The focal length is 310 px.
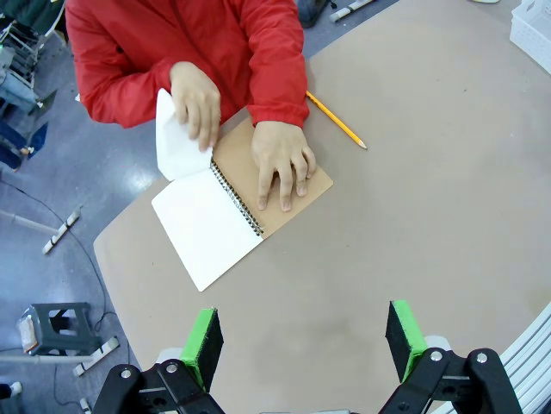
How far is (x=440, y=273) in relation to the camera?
0.381m

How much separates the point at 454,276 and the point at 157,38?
615mm

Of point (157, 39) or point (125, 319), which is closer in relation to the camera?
point (157, 39)

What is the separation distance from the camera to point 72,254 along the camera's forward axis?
179.7 centimetres

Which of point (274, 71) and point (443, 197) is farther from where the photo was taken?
point (274, 71)

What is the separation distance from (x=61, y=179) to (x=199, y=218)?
2.223m

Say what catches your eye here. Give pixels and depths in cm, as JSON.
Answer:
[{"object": "paper", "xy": [176, 142], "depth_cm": 49.0}, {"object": "spiral-bound notebook", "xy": [211, 228], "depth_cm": 51.2}]

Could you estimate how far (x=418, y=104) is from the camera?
45.9 cm

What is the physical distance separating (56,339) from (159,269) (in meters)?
1.369

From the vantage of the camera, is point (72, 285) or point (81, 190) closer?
point (72, 285)

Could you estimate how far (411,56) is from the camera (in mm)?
488

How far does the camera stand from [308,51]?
66.98 inches

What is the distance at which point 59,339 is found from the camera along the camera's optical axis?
130.4cm

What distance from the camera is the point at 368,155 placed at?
0.463 meters

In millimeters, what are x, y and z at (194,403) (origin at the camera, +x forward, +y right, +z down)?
(80, -24, 58)

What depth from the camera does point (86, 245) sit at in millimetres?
1770

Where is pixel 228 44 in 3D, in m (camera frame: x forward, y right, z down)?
(0.547, -0.089, -0.326)

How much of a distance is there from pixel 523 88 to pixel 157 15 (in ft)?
2.195
